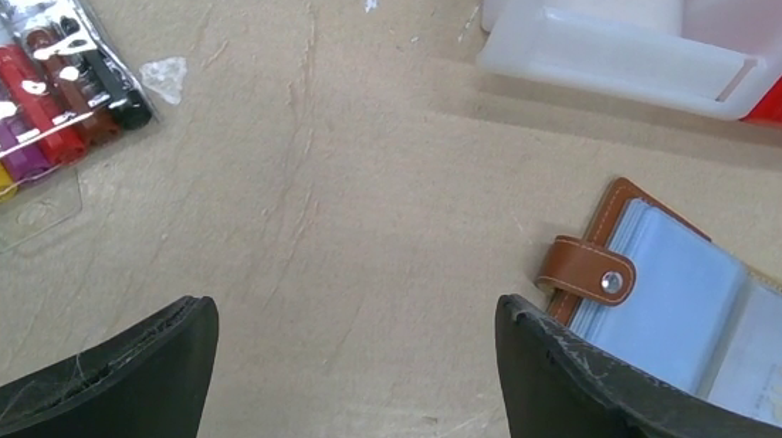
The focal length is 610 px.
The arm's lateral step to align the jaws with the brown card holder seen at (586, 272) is 8.8 cm to the right.
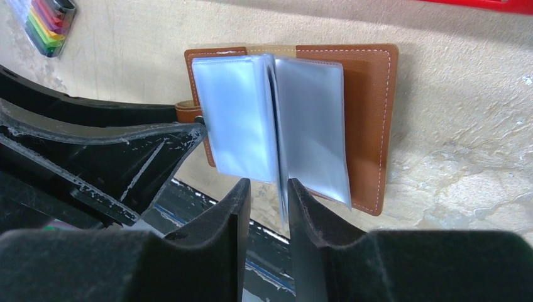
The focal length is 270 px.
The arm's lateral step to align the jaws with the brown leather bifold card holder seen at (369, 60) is 5.4 cm to the right.
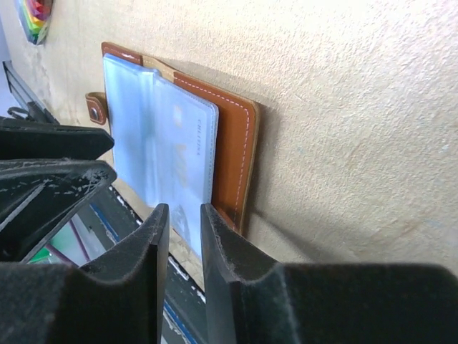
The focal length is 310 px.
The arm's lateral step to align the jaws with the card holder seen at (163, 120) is 1.2 cm to the left.
